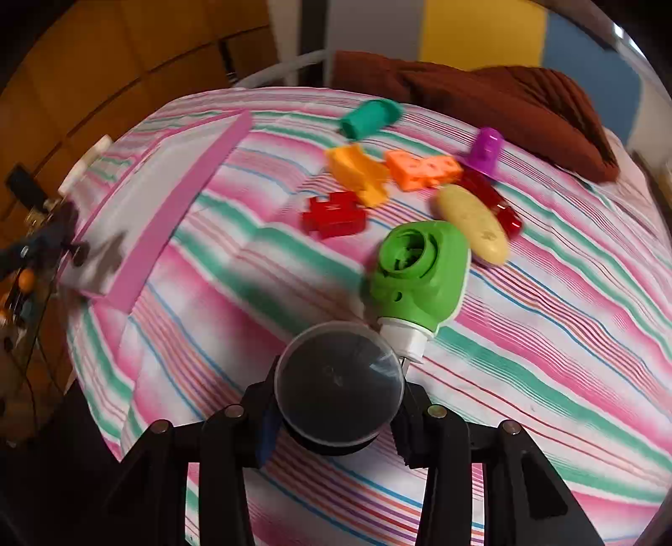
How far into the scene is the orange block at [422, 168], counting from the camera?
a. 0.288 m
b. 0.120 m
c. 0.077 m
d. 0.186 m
d

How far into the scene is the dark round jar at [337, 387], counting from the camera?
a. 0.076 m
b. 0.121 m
a

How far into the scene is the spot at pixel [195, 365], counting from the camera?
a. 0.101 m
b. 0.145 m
b

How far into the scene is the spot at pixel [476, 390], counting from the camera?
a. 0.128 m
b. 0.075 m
a

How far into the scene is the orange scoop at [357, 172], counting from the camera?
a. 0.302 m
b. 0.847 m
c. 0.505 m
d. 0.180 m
d

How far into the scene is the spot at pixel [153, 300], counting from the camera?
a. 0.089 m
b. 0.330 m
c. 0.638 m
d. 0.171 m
d

